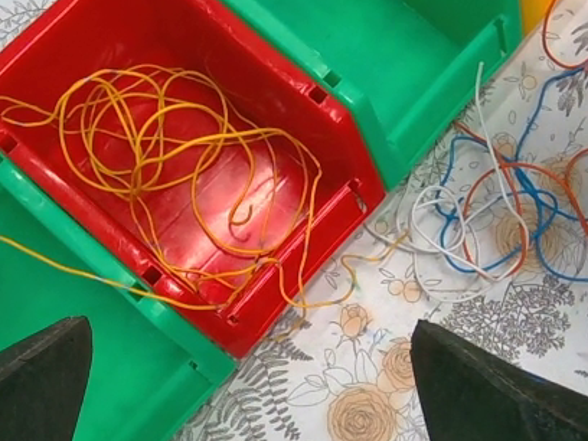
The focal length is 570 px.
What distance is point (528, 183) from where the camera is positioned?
35.3 centimetres

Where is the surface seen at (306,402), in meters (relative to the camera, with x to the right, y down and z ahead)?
(0.007, 0.104, 0.316)

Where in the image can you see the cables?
(515, 203)

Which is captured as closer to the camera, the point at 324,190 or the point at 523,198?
the point at 324,190

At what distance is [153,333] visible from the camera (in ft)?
1.020

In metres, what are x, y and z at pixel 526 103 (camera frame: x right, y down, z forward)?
(0.143, -0.072, 0.363)

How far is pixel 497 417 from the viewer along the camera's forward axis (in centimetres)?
9.8

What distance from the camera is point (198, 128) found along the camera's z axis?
0.336 metres

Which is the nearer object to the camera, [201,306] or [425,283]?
[201,306]

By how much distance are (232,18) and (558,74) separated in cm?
21.7

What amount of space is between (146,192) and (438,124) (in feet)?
0.549

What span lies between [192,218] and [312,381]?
0.116 meters

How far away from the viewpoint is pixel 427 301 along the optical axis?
1.095 feet

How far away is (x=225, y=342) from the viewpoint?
0.898 ft

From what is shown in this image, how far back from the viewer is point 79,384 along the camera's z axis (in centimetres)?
13.7

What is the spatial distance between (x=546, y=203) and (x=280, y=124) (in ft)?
0.560

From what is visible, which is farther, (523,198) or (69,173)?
(523,198)

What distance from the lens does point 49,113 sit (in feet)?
0.927

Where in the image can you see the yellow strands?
(167, 146)
